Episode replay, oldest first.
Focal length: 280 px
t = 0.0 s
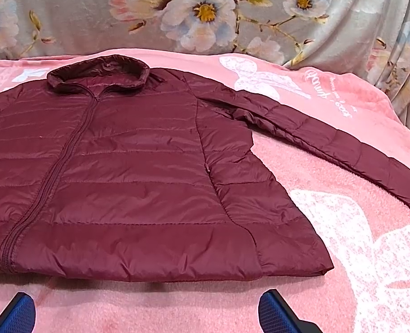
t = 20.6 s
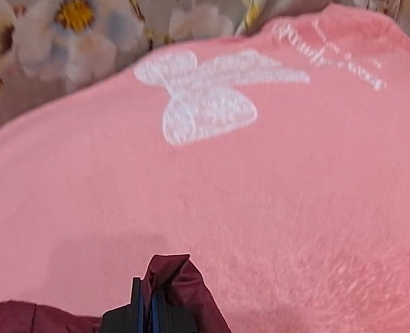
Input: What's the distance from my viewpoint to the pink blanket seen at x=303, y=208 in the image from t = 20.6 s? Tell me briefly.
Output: 190 millimetres, roughly.
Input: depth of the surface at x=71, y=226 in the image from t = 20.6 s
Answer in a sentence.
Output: It's 227 millimetres away.
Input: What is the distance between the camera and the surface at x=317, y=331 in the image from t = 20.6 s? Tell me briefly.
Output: 122 millimetres or so.
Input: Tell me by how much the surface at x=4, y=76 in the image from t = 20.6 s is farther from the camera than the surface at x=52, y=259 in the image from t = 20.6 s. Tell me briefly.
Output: 174 millimetres behind.
